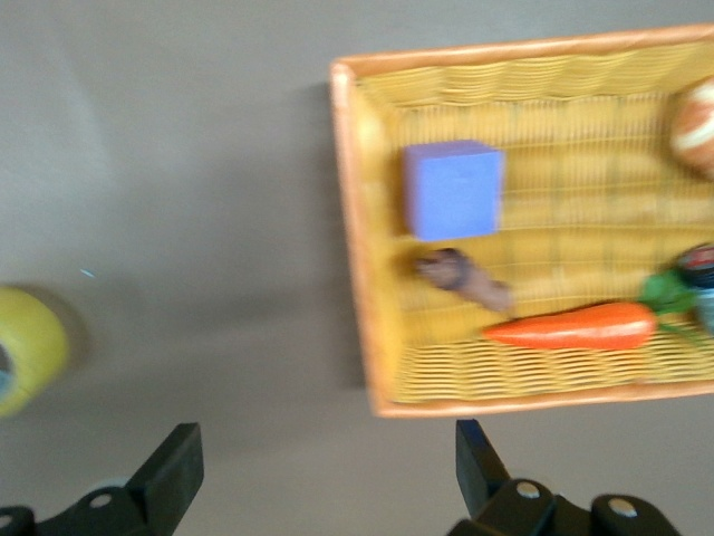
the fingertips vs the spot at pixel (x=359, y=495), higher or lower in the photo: higher
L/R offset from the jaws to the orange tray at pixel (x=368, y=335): 2.0 cm to the right
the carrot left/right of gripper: right
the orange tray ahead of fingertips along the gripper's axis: 17.5 cm
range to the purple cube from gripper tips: 20.3 cm
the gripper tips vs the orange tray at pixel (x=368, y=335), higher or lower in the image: lower
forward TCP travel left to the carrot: 22.0 cm
